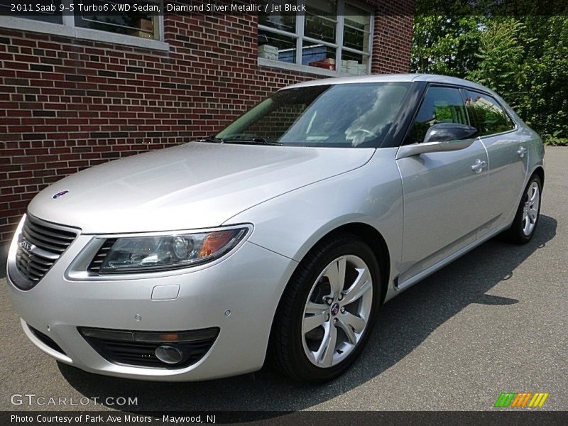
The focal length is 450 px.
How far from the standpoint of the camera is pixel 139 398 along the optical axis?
2.18 meters

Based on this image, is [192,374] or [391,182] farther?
[391,182]

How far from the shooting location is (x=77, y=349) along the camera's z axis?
189 cm

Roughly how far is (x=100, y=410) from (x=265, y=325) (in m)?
0.91

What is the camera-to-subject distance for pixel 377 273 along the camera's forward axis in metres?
2.47

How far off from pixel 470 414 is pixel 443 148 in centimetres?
151

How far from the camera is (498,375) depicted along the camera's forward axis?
2.36m

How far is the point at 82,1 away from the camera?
489cm

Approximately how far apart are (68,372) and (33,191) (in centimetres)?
276

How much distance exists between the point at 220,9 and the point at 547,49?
58.4ft

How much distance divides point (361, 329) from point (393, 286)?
1.21 feet

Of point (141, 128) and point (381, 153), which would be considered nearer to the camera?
point (381, 153)

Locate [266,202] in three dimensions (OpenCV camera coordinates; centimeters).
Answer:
(-8, -4, 197)

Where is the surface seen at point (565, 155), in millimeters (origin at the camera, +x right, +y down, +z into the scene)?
(8701, -1789, 13953)

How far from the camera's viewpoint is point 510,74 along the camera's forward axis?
17.8 m

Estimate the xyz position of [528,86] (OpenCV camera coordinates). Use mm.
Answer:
(9855, -5106, 18188)

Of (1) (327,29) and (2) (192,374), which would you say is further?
(1) (327,29)

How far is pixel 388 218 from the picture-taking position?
8.04 feet

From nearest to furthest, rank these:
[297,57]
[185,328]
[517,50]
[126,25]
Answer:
[185,328], [126,25], [297,57], [517,50]

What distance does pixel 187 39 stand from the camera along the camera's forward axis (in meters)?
5.79

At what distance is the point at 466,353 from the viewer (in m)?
2.58

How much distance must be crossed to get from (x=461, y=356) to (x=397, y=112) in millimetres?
1505

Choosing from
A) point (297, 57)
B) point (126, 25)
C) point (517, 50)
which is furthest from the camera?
point (517, 50)
